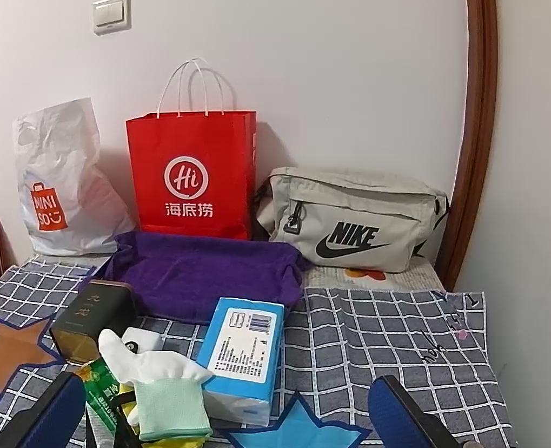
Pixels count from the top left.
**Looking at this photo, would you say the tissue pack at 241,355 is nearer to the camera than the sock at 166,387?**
no

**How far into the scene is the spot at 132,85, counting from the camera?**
It's roughly 65.3 centimetres from the lens.

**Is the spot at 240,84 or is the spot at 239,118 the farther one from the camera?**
The spot at 240,84 is further.

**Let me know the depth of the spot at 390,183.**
It's roughly 65.0 centimetres from the lens.

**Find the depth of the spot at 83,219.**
It's roughly 57.2 centimetres from the lens.

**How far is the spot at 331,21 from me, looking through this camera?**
Estimated at 60.7 centimetres.

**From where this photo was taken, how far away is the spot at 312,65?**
Its depth is about 64.7 centimetres.

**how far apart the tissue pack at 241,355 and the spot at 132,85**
Around 62.0 centimetres.

